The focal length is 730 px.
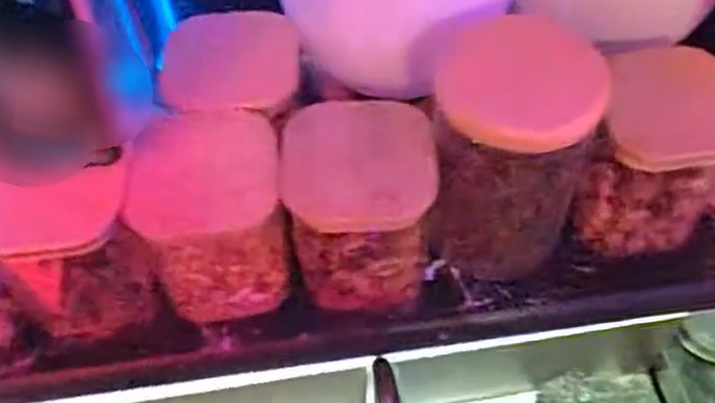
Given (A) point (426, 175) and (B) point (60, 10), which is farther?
(A) point (426, 175)

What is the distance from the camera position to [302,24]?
474 millimetres

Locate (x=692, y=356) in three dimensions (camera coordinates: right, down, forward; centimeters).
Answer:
(30.8, 14.3, 67.2)

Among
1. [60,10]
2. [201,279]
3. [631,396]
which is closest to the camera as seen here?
[60,10]

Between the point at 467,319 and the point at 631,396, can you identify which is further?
the point at 631,396

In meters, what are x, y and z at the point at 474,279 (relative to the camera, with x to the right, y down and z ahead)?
(0.074, 0.050, 0.464)

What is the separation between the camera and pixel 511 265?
45.7 cm

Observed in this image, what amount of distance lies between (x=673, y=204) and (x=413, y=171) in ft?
0.58

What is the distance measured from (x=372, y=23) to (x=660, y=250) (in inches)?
9.22

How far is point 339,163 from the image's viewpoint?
40.0 centimetres

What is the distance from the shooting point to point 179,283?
438 millimetres

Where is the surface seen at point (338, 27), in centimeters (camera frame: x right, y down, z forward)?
(-1.2, -11.3, 47.3)

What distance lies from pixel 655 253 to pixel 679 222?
0.080 feet

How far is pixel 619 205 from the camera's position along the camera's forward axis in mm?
458

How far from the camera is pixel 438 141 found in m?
0.40

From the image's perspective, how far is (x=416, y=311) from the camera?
0.47 meters

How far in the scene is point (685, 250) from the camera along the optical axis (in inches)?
18.23

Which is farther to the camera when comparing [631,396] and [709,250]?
[631,396]

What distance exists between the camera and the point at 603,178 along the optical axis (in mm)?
457

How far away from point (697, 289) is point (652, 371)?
26.7 cm

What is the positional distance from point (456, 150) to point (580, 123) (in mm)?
68

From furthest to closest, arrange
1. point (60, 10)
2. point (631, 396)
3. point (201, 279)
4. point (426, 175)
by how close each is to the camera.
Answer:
point (631, 396) > point (201, 279) > point (426, 175) > point (60, 10)

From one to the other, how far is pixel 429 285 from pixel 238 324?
123 millimetres
